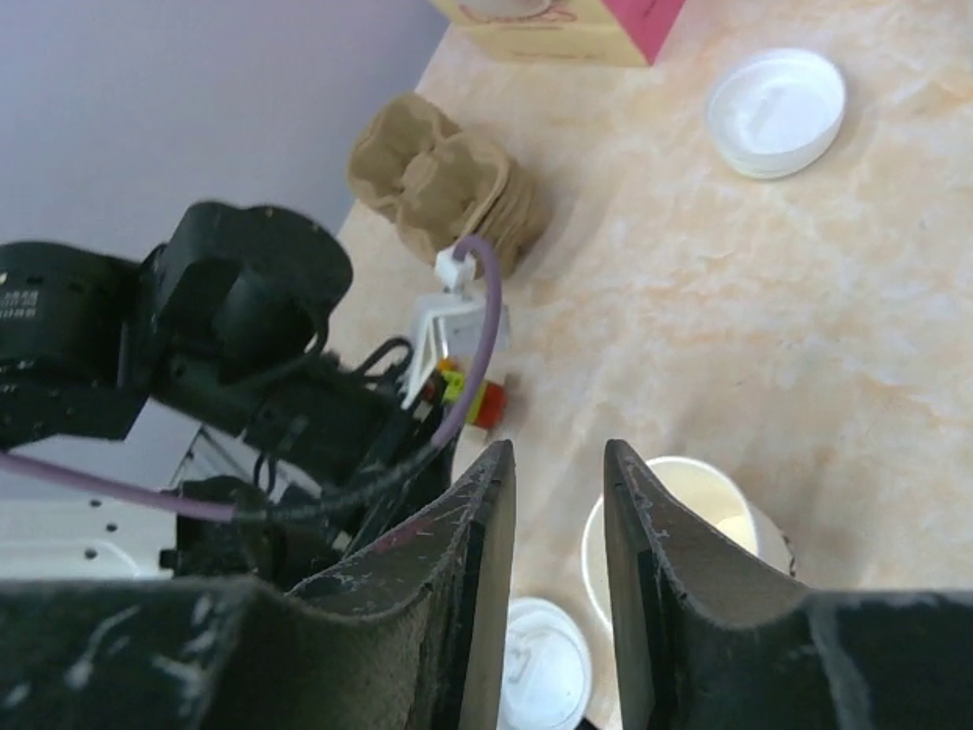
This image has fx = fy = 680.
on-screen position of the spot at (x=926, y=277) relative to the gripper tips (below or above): Above.
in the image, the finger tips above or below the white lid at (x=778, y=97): Below.
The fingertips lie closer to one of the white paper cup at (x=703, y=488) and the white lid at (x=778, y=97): the white paper cup.
